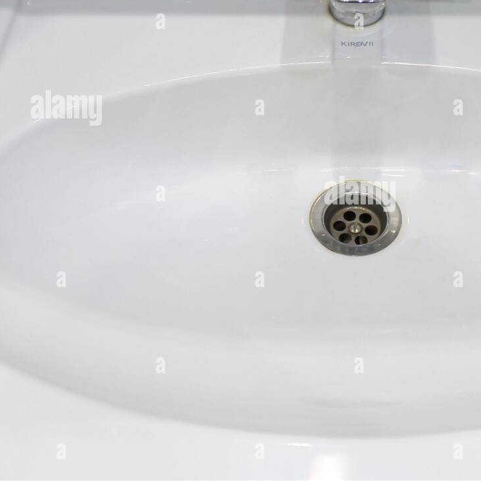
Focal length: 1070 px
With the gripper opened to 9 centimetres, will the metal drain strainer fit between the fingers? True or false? True.
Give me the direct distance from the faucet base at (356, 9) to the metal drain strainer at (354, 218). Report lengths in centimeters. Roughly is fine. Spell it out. Seventeen centimetres.
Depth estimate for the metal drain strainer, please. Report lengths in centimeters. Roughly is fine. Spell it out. Eighty-six centimetres.
